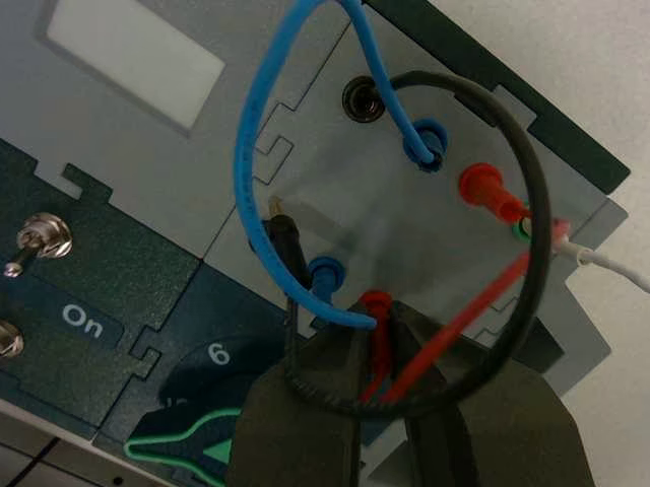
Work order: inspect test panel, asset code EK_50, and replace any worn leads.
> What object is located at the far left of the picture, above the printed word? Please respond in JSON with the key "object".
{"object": "metal toggle switch"}
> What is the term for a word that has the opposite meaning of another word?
Such a word is called an antonym.
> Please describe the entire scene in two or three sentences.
A grey and dark green panel with coloured sockets, switches and printed markings is seen from above at an angle. Blue, black, red and white cables loop across it, some of them connected to the panel. The dark jaws of a gripper reach in from the bottom edge, close to a red connector.
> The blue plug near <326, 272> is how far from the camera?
0.150 metres
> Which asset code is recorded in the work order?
EK_50
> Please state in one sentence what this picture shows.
The picture shows a dark gripper positioned over an electrical panel with coloured plugs and cables.
